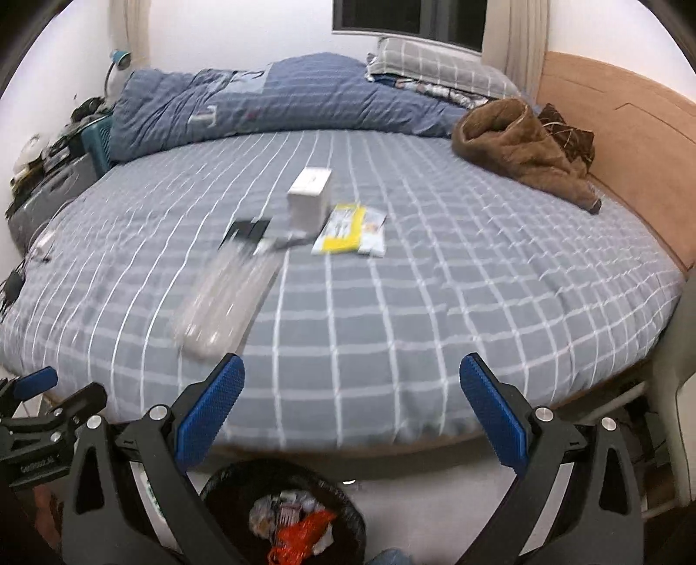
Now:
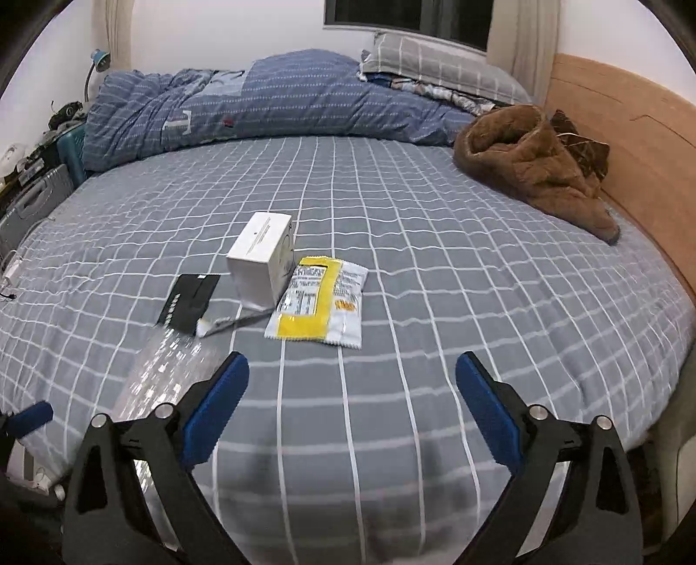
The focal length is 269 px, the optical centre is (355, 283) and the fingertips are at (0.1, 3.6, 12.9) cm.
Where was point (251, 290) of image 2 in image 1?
[302, 219]
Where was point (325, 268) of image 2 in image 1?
[354, 210]
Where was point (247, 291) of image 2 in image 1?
[299, 220]
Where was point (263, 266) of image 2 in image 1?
[315, 198]
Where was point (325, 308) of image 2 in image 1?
[357, 231]
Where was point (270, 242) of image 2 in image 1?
[319, 185]
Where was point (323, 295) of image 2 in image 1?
[355, 224]
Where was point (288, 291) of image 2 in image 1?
[328, 224]
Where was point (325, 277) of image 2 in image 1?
[355, 214]
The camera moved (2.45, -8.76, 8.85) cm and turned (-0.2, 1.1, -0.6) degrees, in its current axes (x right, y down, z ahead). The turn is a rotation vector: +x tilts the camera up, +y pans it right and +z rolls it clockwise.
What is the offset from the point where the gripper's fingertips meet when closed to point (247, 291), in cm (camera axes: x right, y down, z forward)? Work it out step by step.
Same point in image 1: (299, 220)
Lens distortion: small
Corrected for the turn = (299, 220) rotated by (0.2, -1.1, 0.6) degrees = (294, 218)
Shift in y = 218 - 291 = -73 px
Pixels from centre = 218 - 283 = -65 px
Depth = (focal length · move down - pixels from centre · move ahead) / shift = (269 · (-8.76) - (-65) · 8.85) / (-73) = (-2356.44 - (-575.25)) / (-73) = -1781.19 / (-73) = 24.4 cm
Right of the camera ≈ -10.4 cm
Down from the camera ≈ 0.8 cm
From the fingertips = (right, down, depth) - fingertips = (-10.4, 0.8, 24.4) - (0.1, 3.6, 12.9) = (-10.5, -2.8, 11.5) cm
Would the fingertips close on that exact spot? no
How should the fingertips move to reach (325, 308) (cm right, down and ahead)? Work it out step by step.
Same point in image 1: (357, 231)
Lens distortion: small
Corrected for the turn = (357, 231) rotated by (0.2, -1.1, 0.6) degrees = (352, 230)
Shift in y = 230 - 308 = -78 px
Pixels from centre = 230 - 283 = -53 px
Depth = (focal length · move down - pixels from centre · move ahead) / shift = (269 · (-8.76) - (-53) · 8.85) / (-78) = (-2356.44 - (-469.05)) / (-78) = -1887.39 / (-78) = 24.2 cm
Right of the camera = (x - centre x) · depth / focal length = (325 - 355) · 24.2 / 269 = -2.7 cm
Down from the camera = (y - centre y) · depth / focal length = (308 - 283) · 24.2 / 269 = 2.2 cm
From the fingertips = (right, down, depth) - fingertips = (-2.7, 2.2, 24.2) - (0.1, 3.6, 12.9) = (-2.8, -1.4, 11.3) cm
Would the fingertips close on that exact spot? no
